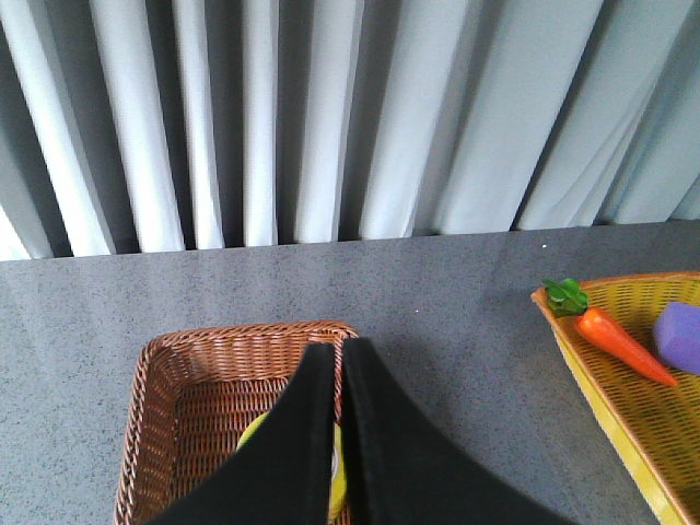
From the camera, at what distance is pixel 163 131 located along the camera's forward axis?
0.68 metres

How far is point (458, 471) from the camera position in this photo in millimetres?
66

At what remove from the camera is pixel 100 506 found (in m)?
0.52

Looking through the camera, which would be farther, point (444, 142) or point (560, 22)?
point (444, 142)

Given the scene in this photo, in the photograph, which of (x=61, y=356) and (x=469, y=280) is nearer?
(x=61, y=356)

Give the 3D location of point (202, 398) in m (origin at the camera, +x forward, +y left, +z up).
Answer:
(0.602, 0.165, -0.179)

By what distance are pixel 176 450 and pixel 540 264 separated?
594 millimetres

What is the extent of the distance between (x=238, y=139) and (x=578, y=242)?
57.8 cm

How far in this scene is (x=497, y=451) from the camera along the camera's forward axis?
606mm

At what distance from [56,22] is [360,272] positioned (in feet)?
1.60

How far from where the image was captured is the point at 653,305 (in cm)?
73.5

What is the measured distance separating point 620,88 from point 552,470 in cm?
49.7

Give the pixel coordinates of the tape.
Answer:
(337, 486)

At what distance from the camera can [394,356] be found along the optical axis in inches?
27.33

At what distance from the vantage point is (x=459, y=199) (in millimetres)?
850

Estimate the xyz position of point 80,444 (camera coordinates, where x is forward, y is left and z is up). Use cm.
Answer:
(56.2, 28.1, -21.5)

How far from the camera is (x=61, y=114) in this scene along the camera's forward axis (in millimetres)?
624

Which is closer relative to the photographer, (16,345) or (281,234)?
(16,345)
